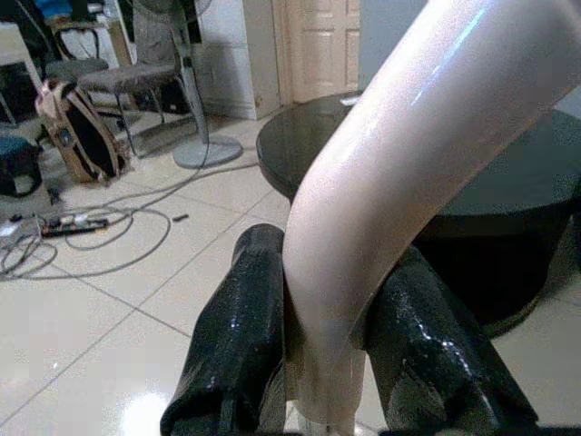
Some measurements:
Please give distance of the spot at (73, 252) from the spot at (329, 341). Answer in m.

The distance is about 1.392m.

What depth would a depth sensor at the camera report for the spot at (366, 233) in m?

Its depth is about 0.062m.

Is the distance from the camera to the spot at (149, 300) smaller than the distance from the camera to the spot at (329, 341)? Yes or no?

No

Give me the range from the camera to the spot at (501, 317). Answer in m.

I'd say 0.800m.

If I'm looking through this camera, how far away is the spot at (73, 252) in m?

Looks like 1.247m.

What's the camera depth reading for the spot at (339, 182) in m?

Close to 0.062m.

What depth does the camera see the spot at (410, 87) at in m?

The camera is 0.058m from the spot at (410, 87).

